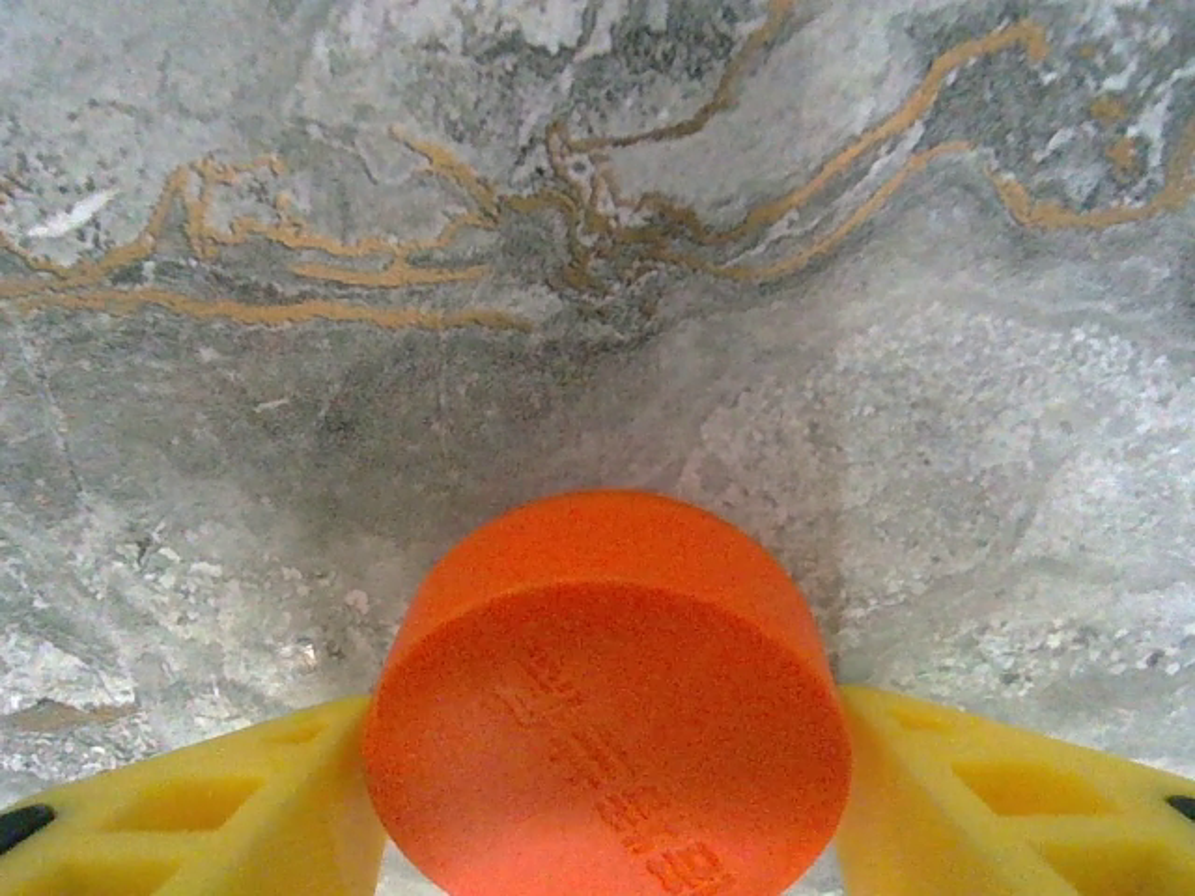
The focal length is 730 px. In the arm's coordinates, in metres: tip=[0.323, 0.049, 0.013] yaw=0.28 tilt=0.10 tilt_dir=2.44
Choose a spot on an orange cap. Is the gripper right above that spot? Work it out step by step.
Orange cap: pixel (607, 717)
Where the gripper would land: (608, 724)
Error right in the image ≈ 0.001 m
Error up in the image ≈ 0.014 m
Image right, in the arm's axes = (cos(yaw), sin(yaw)) = (cos(0.28), sin(0.28)) = (0.961, 0.276)
Image up, in the arm's axes = (-sin(yaw), cos(yaw)) = (-0.276, 0.961)
Move = error right * image right + error up * image up = 0.001 * (0.961, 0.276) + 0.014 * (-0.276, 0.961) = (-0.003, 0.014) m
Target = tip + move = (0.323, 0.049) + (-0.003, 0.014) = (0.320, 0.063) m
Length of the move = sqrt((-0.003)^2 + 0.014^2) = 0.014 m
Lined up (within 0.02 m)? 0.014 < 0.02, so yes
